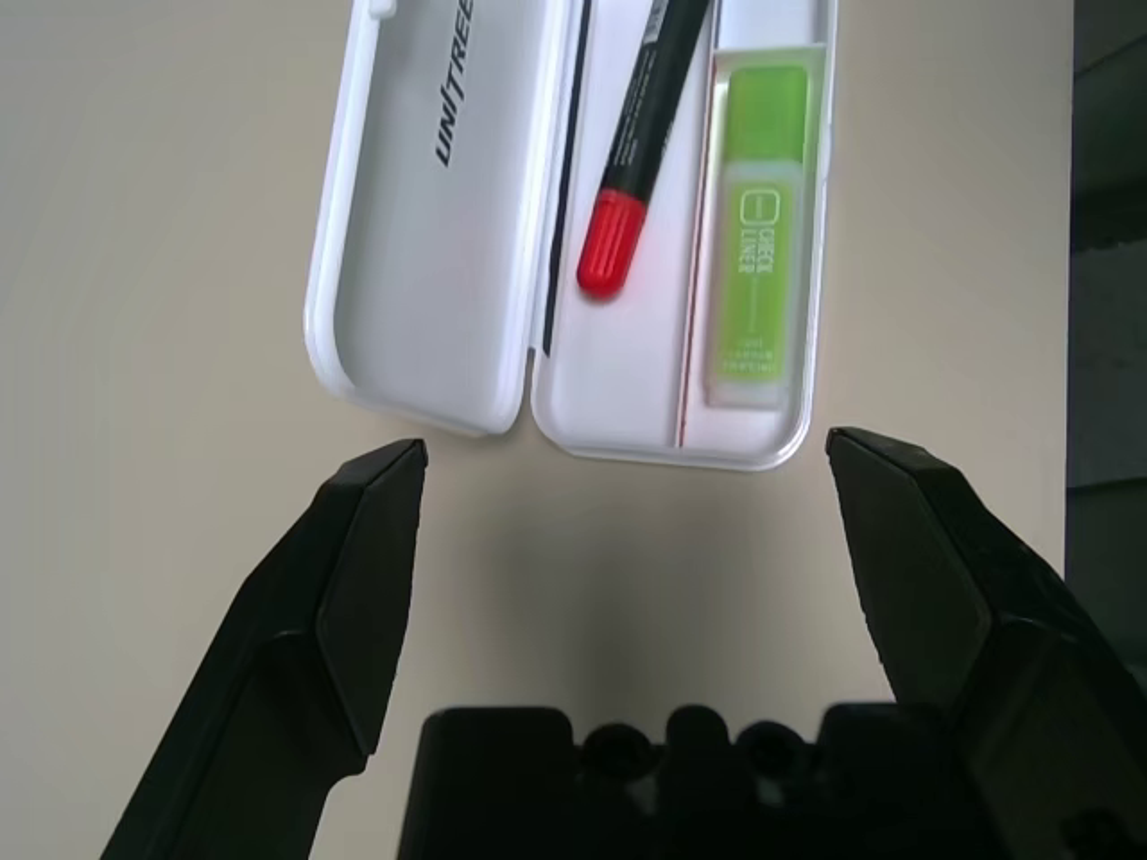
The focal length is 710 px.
How wide is the red cap, for grasping purposes? Report lengths in mm.
Roughly 16 mm

From this photo, how wide is the green highlighter? Report lengths in mm.
Roughly 26 mm

Length of the red cap (longest side)? Report lengths in mm.
Roughly 35 mm

Taking depth into account, what's the distance between the black marker near 671,27 and the red cap near 619,214? Report lengths in mm.
Roughly 69 mm

